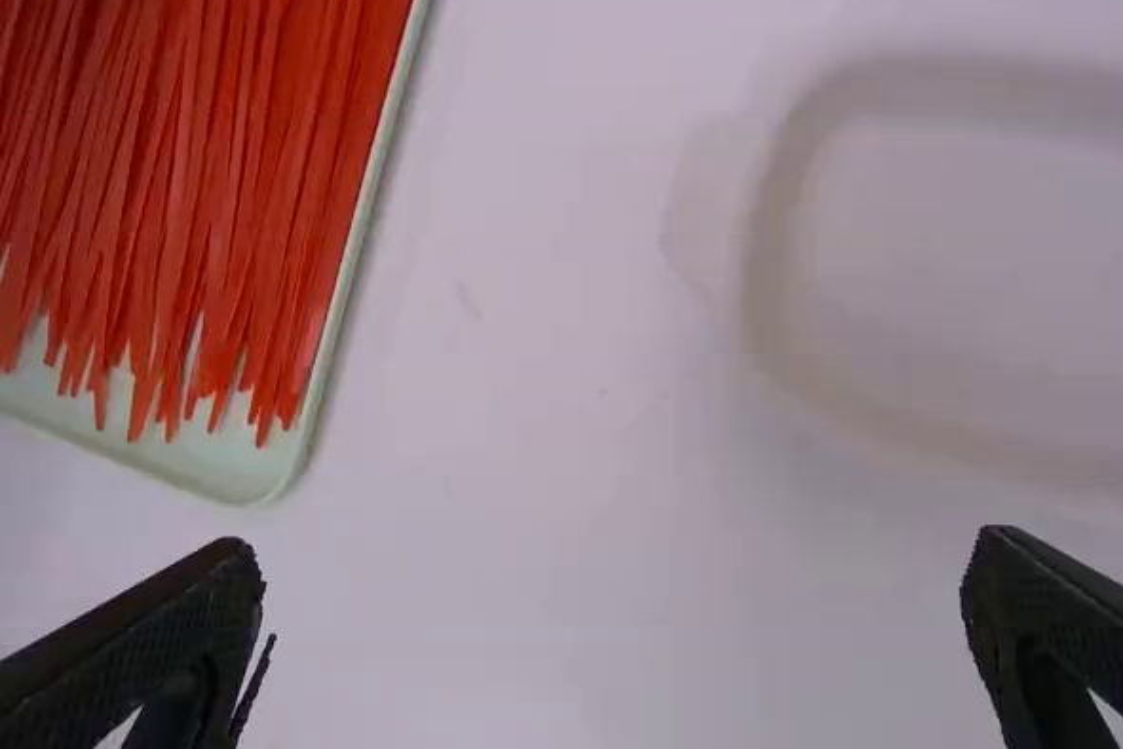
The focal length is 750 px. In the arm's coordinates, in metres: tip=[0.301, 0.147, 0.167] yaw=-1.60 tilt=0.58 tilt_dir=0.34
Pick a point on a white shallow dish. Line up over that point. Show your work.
White shallow dish: pixel (225, 468)
Spot straight below the gripper: (741, 433)
Gap right in the picture ≈ -0.236 m
Gap up in the picture ≈ -0.018 m
Picture right, in the arm's axes = (cos(yaw), sin(yaw)) = (cos(-1.60), sin(-1.60)) = (-0.029, -1.000)
Picture up, in the arm's axes = (-sin(yaw), cos(yaw)) = (1.000, -0.029)
Move = gap right · picture right + gap up · picture up = -0.236 · (-0.029, -1.000) + (-0.018) · (1.000, -0.029) = (-0.011, 0.237) m
Goal = tip + move = (0.301, 0.147) + (-0.011, 0.237) = (0.290, 0.384) m
Distance to move = √((-0.011)² + 0.237²) = 0.237 m
Lined up already (within 0.02 m)? 0.237 ≥ 0.02, so no
